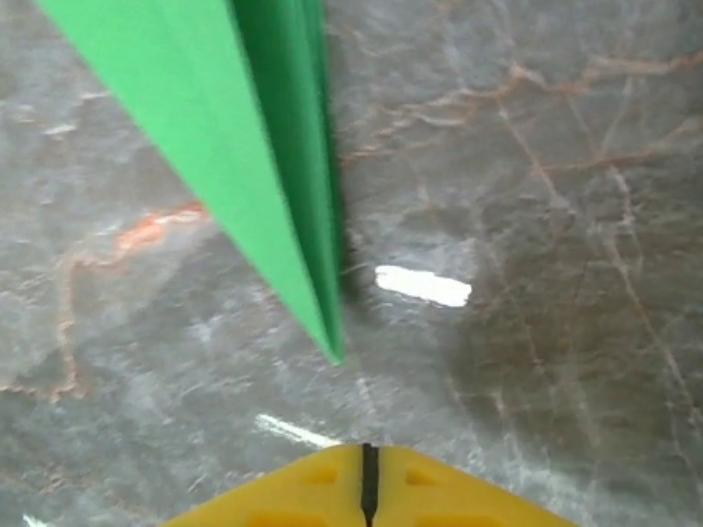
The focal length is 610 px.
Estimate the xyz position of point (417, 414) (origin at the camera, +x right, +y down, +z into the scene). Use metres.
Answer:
(0.012, 0.027, 0.110)

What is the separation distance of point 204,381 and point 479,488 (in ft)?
0.274

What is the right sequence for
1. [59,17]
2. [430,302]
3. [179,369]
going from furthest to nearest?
[179,369], [59,17], [430,302]

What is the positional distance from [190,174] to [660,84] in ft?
0.267

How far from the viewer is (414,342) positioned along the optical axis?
0.105 m

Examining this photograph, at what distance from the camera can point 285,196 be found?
10.5cm

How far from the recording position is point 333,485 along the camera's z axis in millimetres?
77

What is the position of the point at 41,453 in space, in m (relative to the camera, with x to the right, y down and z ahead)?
(-0.104, 0.063, 0.208)

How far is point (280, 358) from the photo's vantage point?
4.93 inches

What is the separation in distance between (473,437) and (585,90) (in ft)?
0.198

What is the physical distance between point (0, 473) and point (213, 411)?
0.470ft

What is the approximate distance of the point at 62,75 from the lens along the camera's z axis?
0.436ft

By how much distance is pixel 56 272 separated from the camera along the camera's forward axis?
162 mm

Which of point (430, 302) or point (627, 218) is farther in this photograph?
point (430, 302)

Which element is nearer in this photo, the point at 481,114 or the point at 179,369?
the point at 481,114

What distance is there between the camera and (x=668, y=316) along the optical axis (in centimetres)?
8.0

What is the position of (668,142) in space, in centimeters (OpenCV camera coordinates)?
(3.9, -1.5, 7.3)

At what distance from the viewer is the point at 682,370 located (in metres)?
0.081

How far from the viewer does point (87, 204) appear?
144 millimetres

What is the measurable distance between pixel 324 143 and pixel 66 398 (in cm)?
13.1

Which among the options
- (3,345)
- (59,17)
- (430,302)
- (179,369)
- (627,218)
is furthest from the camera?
(3,345)

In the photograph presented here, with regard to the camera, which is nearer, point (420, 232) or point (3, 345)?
point (420, 232)

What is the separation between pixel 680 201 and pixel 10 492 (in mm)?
254
